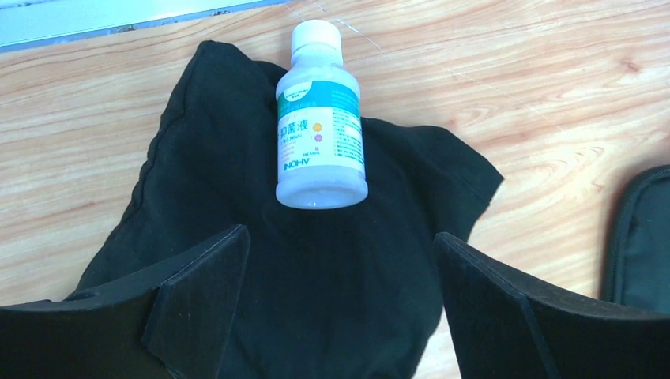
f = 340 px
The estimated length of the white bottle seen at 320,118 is 10.1 cm.
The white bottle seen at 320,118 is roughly 4.1 cm across.
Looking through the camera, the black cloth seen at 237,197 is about 16.9 cm away.
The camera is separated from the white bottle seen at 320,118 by 15.8 cm.
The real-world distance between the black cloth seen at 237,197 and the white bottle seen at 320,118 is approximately 5.7 cm.
